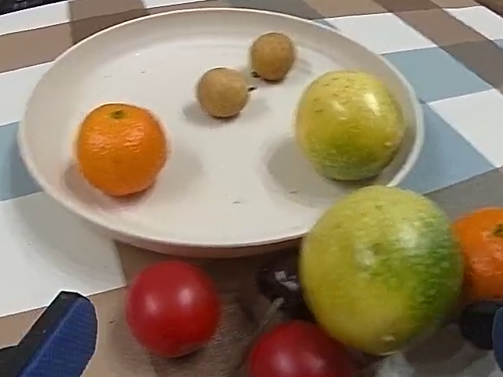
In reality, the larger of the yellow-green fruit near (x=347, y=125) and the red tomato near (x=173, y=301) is the yellow-green fruit.
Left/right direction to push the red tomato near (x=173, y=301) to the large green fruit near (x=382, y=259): right.
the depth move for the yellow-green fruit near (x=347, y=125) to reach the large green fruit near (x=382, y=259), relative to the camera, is closer
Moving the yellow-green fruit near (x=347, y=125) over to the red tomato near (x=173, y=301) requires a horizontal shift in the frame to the left.
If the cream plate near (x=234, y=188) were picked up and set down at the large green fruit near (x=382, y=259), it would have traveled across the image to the right.
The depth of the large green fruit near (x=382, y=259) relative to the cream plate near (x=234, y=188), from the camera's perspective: closer.
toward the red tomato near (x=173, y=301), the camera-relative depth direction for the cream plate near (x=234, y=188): closer
